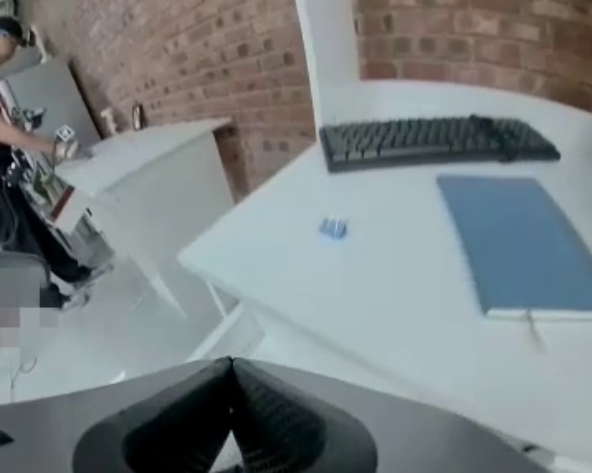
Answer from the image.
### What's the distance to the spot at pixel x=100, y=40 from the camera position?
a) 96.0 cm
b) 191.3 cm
a) 96.0 cm

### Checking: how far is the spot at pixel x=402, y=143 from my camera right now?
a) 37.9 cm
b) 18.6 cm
a) 37.9 cm

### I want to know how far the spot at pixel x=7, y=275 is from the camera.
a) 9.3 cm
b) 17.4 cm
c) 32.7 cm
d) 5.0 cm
a) 9.3 cm

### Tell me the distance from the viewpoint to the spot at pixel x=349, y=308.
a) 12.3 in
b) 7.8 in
b) 7.8 in

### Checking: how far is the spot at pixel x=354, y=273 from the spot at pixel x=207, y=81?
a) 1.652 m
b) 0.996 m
b) 0.996 m

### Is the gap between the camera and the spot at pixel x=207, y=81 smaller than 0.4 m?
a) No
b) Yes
a) No

